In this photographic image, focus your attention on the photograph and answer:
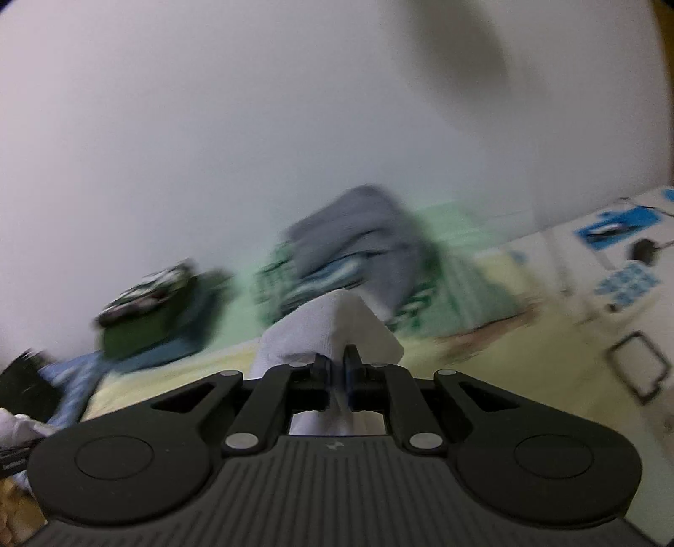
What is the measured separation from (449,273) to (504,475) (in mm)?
350

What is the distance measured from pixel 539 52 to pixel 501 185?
1.067 feet

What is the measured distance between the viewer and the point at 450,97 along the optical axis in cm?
49.1

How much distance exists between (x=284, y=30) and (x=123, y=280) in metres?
0.643

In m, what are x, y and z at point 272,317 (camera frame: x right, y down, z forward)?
(-0.095, 0.059, 0.434)

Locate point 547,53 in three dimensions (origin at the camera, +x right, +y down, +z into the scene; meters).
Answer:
(0.441, -0.471, 0.428)

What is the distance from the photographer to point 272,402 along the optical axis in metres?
0.073

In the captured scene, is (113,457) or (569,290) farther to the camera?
(569,290)

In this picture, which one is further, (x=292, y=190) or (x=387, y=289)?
(x=292, y=190)

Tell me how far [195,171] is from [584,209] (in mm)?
900

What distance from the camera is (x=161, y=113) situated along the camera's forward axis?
46.0 cm

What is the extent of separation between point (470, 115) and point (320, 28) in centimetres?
32.0

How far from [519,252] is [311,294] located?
17.30 inches

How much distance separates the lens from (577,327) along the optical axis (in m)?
0.256

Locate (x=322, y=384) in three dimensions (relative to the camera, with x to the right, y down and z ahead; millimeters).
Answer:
(-6, 35, 95)

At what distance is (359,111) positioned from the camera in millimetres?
501

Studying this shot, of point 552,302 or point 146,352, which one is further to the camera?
point 146,352

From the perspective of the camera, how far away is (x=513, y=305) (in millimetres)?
311

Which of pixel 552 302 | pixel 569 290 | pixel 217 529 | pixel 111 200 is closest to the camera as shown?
pixel 217 529

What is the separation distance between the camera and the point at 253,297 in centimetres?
55.1

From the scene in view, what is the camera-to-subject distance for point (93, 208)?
52.6 centimetres

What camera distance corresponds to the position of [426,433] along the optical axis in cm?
5.9

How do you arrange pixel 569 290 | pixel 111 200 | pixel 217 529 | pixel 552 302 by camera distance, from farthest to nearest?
pixel 111 200, pixel 569 290, pixel 552 302, pixel 217 529
